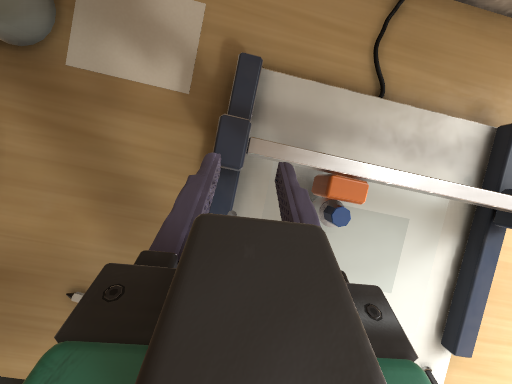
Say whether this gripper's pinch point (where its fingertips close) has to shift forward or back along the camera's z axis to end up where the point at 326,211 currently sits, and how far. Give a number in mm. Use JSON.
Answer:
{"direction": "forward", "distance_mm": 68}

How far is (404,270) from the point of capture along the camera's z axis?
315 mm

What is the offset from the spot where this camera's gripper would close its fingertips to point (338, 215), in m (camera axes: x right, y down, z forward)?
(0.090, 0.043, 0.054)

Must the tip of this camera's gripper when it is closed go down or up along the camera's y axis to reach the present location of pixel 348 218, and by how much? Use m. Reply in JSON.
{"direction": "down", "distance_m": 0.046}

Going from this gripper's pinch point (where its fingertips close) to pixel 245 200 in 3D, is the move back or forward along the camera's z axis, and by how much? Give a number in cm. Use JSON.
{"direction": "forward", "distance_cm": 12.5}

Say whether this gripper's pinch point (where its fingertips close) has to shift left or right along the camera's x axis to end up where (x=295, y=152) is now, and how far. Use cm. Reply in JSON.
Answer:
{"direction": "right", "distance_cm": 4.5}

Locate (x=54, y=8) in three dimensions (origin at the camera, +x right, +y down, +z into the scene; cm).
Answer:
(-25.6, -23.3, 27.7)

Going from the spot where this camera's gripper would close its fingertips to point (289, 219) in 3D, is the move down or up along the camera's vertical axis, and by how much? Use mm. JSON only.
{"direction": "down", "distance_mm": 33}

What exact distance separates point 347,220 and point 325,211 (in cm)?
2.5

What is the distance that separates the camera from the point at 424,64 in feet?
1.042

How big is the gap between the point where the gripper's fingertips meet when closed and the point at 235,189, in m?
0.103

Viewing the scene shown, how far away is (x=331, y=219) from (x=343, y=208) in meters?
0.016

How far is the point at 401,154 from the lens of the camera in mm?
303

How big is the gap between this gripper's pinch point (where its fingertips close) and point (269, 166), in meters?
0.127

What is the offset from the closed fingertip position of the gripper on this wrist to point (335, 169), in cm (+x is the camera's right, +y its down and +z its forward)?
(8.6, -0.4, 5.4)

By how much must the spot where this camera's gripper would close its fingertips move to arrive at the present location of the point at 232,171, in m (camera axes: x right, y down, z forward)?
(-0.023, -0.006, 0.096)

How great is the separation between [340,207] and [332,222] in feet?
0.057

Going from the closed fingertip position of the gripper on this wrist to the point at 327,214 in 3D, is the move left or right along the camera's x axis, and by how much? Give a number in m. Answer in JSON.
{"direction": "right", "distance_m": 0.081}

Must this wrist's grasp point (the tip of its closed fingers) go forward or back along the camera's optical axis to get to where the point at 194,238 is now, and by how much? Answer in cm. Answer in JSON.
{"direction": "back", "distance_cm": 12.4}

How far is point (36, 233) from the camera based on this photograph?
0.969 feet
